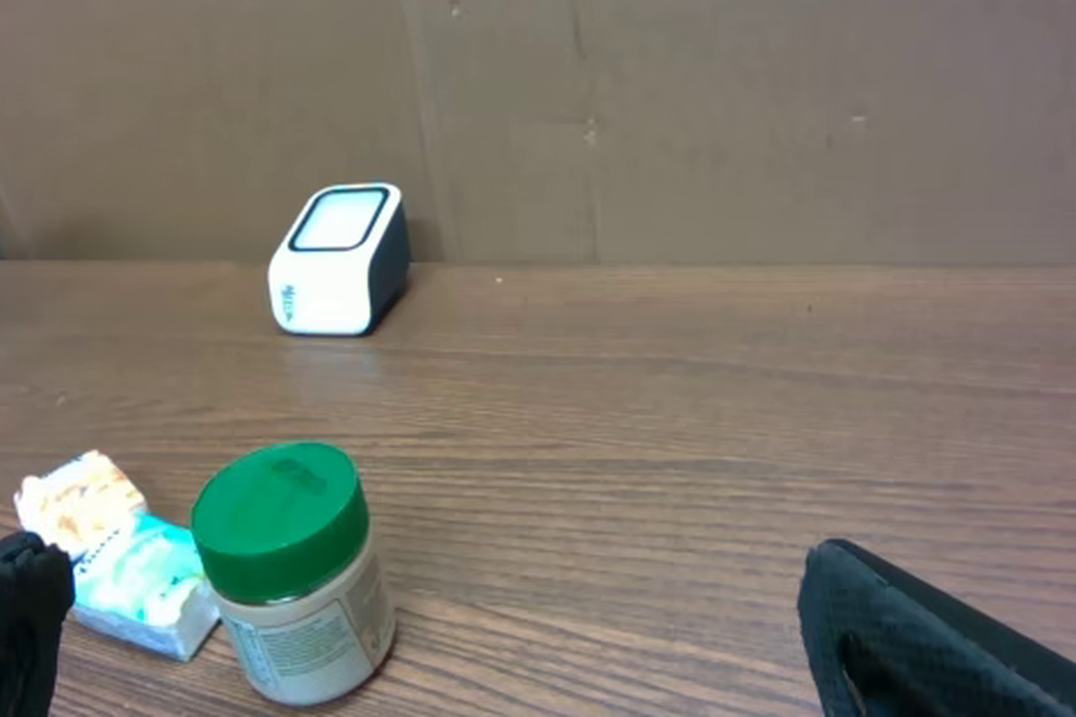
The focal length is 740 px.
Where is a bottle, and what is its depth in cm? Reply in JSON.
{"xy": [279, 514], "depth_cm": 27.3}
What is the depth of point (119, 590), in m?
0.328
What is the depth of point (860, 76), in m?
0.508
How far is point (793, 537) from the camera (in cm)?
33.3
